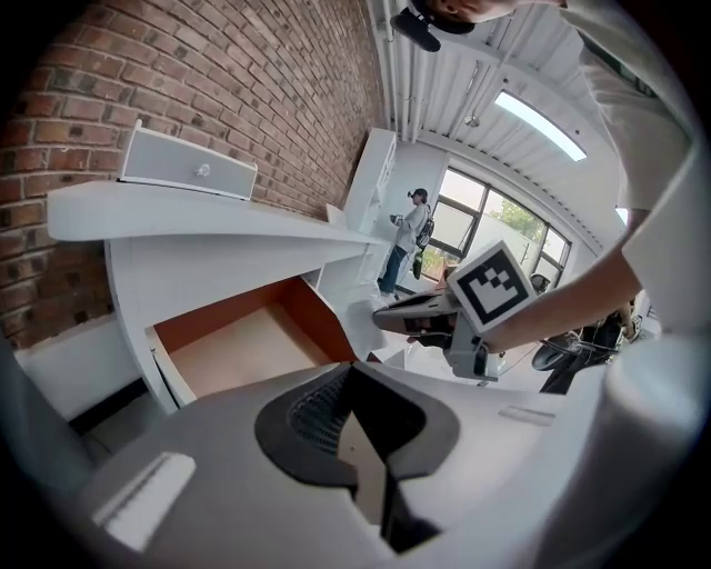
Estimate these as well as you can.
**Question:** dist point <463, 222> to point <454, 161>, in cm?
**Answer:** Roughly 117.8cm in a straight line.

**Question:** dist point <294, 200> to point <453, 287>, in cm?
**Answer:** Roughly 112.0cm in a straight line.

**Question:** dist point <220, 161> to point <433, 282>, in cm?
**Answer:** Roughly 323.3cm in a straight line.

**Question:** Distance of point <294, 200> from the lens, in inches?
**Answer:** Estimated at 39.2in.

